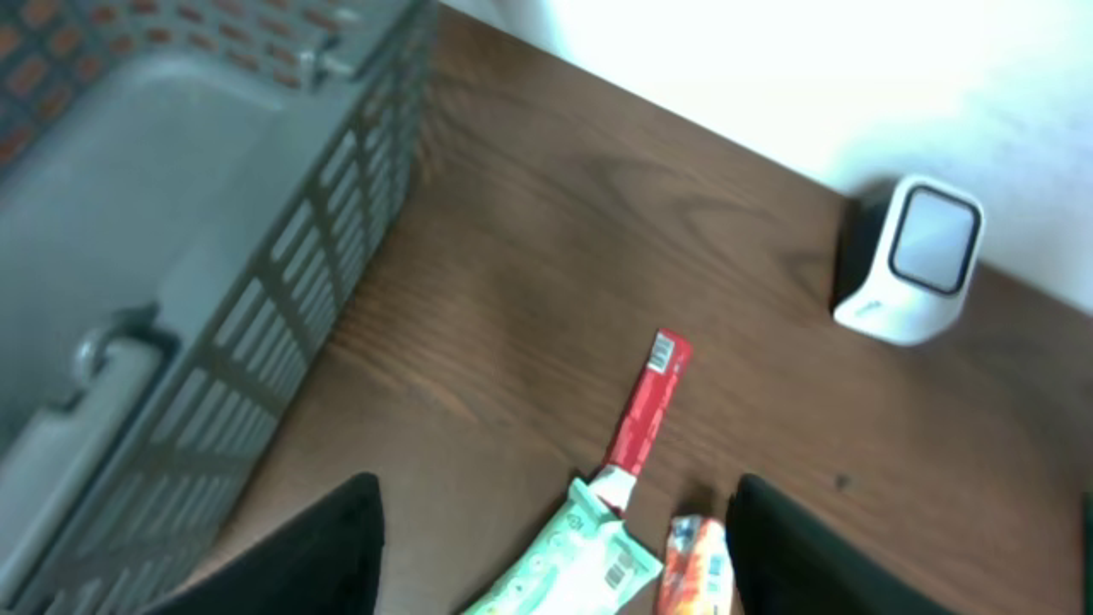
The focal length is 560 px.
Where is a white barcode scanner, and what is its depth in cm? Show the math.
Location: (909, 241)
Edges: (881, 339), (929, 177)
Apparent size = √((929 − 881)² + (339 − 177)²) = 169 px
Physical size ≈ 14.5 cm
Distance from the camera = focal length × physical size / apparent size = 560 × 14.5 / 169 = 48.0 cm
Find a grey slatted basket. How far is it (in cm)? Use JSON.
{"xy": [210, 118], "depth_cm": 42.5}
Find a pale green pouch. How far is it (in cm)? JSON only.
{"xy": [586, 566], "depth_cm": 37.0}
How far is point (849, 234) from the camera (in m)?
0.527
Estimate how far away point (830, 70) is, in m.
0.454
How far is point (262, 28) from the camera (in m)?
0.352
